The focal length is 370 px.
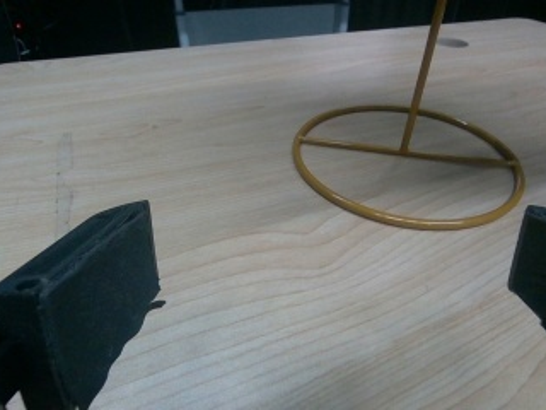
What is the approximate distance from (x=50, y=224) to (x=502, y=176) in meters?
0.280

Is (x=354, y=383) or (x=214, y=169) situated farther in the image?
(x=214, y=169)

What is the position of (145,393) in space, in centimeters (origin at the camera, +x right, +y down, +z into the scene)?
(-4.6, 6.8, 13.7)

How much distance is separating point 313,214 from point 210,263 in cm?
6.5

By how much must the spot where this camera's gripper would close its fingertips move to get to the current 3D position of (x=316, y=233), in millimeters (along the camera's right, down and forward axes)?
(6, 8, 88)

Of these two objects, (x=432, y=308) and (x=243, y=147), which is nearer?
(x=432, y=308)

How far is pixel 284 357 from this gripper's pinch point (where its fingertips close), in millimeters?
63

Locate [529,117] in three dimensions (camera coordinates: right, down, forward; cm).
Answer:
(22.9, -7.9, 31.3)

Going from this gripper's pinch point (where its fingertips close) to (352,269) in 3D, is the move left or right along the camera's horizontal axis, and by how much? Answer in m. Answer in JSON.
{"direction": "right", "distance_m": 0.022}

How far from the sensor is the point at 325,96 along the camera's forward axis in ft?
1.133

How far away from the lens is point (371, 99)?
34.1cm

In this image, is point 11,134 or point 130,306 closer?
point 130,306

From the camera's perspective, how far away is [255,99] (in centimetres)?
34.0

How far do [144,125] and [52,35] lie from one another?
1732 mm

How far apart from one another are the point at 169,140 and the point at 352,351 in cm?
20.2

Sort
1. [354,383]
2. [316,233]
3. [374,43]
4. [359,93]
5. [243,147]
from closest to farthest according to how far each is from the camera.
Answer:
[354,383], [316,233], [243,147], [359,93], [374,43]

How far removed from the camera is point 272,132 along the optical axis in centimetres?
29.2

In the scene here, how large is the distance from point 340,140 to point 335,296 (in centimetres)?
14.0

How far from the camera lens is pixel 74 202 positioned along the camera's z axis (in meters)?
0.225

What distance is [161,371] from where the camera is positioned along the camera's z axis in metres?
0.143

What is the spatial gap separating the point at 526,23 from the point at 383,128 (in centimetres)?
51.6

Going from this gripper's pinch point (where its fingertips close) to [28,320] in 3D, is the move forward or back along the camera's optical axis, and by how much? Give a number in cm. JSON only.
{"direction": "back", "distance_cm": 5.6}

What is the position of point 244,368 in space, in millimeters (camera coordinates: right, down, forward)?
(-11, 63, 143)

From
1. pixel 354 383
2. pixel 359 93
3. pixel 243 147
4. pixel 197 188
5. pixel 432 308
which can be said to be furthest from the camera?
pixel 359 93

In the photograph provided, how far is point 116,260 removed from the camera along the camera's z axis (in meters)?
0.074

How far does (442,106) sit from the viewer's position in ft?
1.083

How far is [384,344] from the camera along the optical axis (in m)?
0.149
